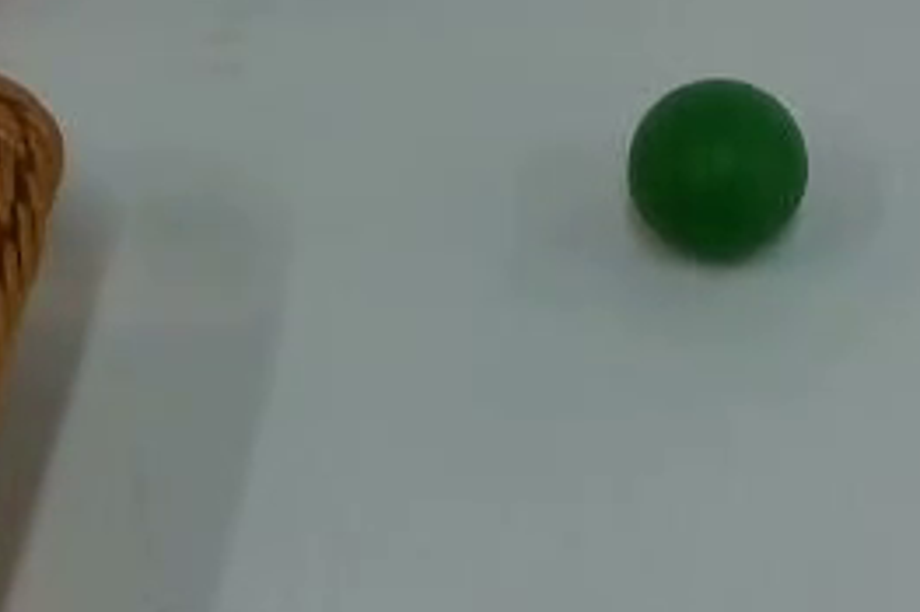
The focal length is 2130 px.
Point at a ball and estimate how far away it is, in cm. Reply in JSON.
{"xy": [722, 169], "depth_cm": 51.4}
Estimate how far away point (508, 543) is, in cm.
48.6
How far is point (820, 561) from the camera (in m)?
0.476
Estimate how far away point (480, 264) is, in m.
0.544
